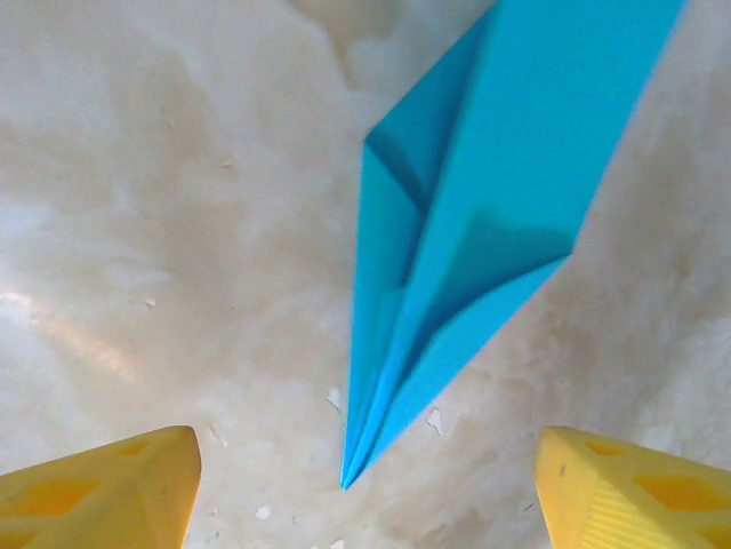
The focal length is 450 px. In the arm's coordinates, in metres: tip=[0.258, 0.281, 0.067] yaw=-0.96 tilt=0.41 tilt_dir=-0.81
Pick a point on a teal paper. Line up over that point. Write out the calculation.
Teal paper: at (483, 166)
Spot straight below the gripper: (292, 322)
Gap right in the picture: about 0.067 m
Gap up in the picture: about 0.046 m
Picture right, in the arm's axes = (cos(yaw), sin(yaw)) = (cos(-0.96), sin(-0.96)) = (0.574, -0.819)
Picture up, in the arm's axes = (-sin(yaw), cos(yaw)) = (0.819, 0.574)
Move = gap right * picture right + gap up * picture up = 0.067 * (0.574, -0.819) + 0.046 * (0.819, 0.574) = (0.076, -0.028) m
New position = tip + move = (0.258, 0.281) + (0.076, -0.028) = (0.334, 0.253) m
Distance to move = sqrt(0.076^2 + (-0.028)^2) = 0.081 m
Lined up to begin with (within 0.02 m)? 0.081 >= 0.02, so no
